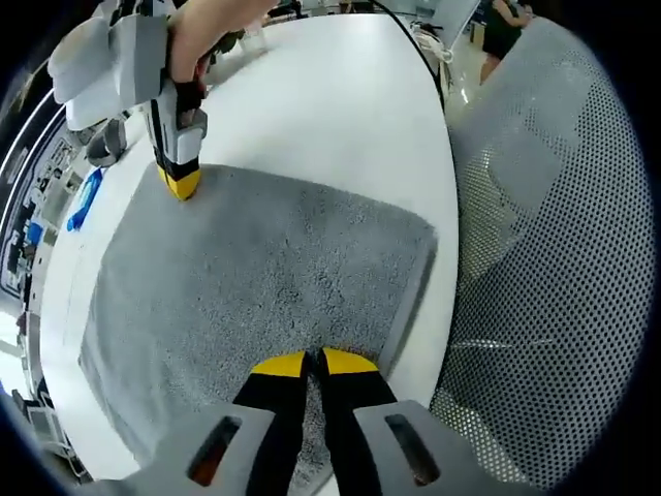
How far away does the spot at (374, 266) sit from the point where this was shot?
13.0 cm
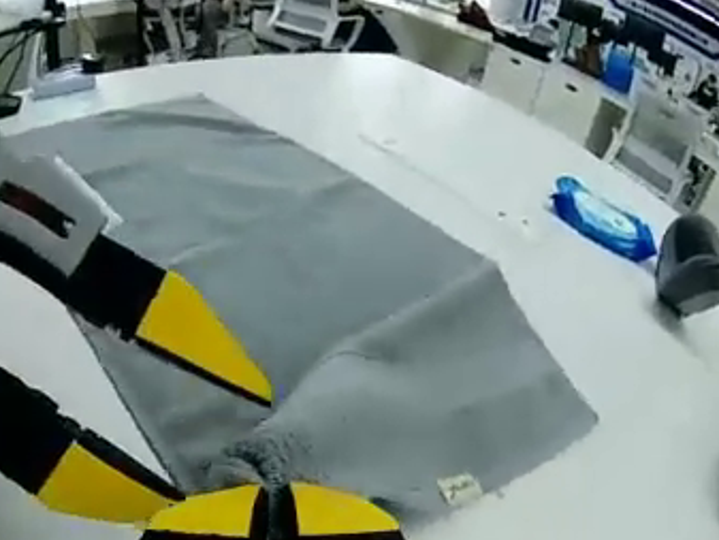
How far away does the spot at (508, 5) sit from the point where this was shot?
592.5 cm
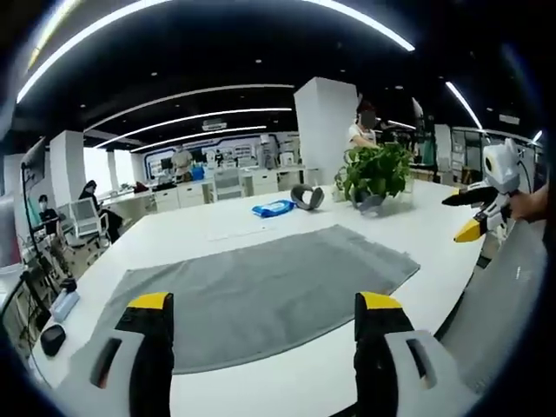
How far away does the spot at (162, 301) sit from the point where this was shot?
8.5 cm
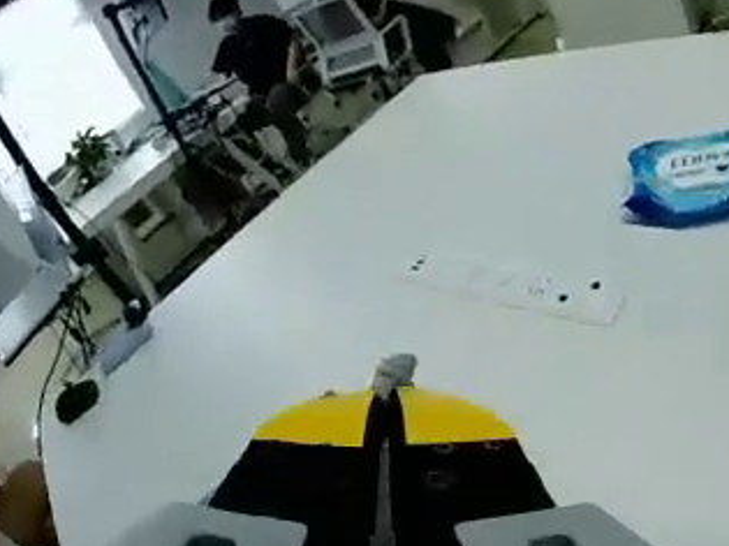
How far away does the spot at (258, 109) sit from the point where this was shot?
254.5 cm
